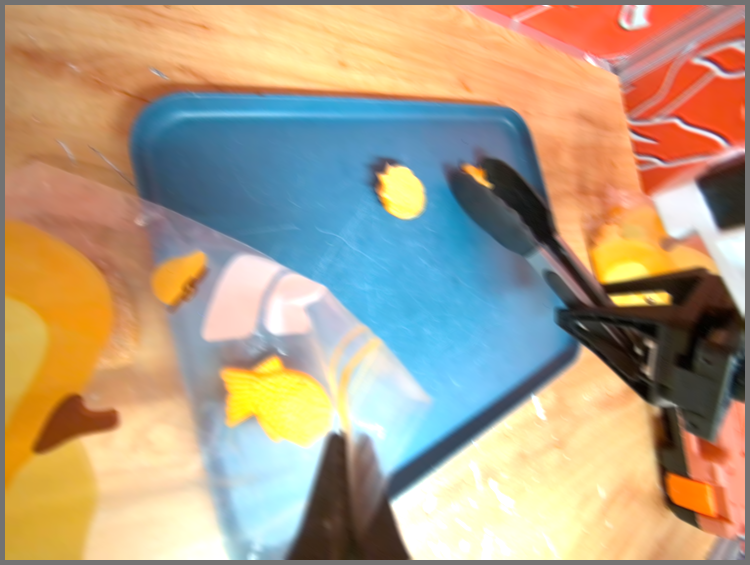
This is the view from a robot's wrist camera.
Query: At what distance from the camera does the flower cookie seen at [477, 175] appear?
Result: About 28.8cm
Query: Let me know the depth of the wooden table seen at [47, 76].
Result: About 14.9cm
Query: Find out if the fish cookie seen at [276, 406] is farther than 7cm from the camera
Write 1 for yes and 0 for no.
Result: 1
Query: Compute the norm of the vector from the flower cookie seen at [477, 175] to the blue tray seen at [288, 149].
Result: About 17.1cm
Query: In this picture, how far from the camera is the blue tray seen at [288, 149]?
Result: About 21.3cm
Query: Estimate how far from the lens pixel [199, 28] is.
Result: About 19.3cm
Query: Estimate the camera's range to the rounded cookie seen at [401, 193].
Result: About 24.2cm
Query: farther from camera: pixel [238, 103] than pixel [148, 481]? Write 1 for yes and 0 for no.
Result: 1
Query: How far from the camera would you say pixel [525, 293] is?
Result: About 33.8cm
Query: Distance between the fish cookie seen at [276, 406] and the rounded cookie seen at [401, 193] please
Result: About 16.5cm
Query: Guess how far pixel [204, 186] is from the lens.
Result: About 18.1cm
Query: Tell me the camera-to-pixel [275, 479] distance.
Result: About 18.0cm
